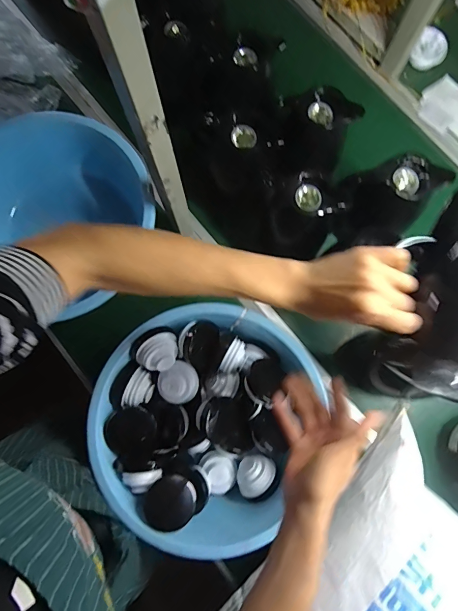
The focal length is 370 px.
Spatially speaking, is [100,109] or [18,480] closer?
[18,480]

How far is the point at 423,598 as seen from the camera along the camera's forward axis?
1.433 ft

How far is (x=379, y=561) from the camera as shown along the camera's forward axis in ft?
1.525

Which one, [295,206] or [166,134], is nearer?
[166,134]

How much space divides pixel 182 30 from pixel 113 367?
60.0 cm

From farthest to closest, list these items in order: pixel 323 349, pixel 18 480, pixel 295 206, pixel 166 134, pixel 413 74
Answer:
pixel 413 74, pixel 323 349, pixel 295 206, pixel 166 134, pixel 18 480

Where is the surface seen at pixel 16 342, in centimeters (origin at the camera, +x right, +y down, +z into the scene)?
(-15.2, 2.6, 26.2)

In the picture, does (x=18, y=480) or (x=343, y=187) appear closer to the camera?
(x=18, y=480)

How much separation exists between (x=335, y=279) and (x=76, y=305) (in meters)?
0.420

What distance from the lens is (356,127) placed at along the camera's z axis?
656mm

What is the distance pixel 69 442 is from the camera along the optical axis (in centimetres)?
61.3

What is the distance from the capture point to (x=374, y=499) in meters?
0.511

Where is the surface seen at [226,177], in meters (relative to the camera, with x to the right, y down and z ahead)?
(-0.004, -0.237, 0.682)

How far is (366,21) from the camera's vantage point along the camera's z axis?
80.6cm

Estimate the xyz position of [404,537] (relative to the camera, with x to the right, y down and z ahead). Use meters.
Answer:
(0.224, 0.297, 0.468)

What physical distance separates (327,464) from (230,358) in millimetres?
271

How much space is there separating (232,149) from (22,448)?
606 mm

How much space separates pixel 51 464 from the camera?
520 mm

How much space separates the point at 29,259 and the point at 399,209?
0.562 metres

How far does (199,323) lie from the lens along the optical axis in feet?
1.984

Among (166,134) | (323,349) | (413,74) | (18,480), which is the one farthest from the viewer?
(413,74)

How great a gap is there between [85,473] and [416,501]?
18.43 inches

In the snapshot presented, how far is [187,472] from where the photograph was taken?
621 mm
